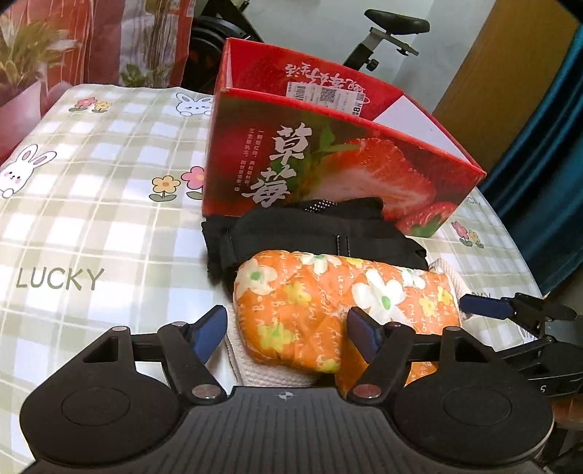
- How far off is the point near (265, 371) from whoever took this picture?
- 0.146 meters.
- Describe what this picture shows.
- A black gripper is in front of a pile of folded fabric, including an orange floral piece, with an open red strawberry box behind it on a checked tablecloth.
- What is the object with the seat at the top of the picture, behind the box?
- It looks like an exercise bike with a black saddle.
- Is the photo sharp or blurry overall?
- Mostly sharp and clear
- How far is the open red strawberry box near (364, 171) located from the spot at (81, 254)?
- 0.263 meters.
- depth of the exercise bike near (394, 32)
- 0.693 meters.
- Straight-line distance, the exercise bike near (394, 32) to the point near (265, 371)?
- 1.075 meters.
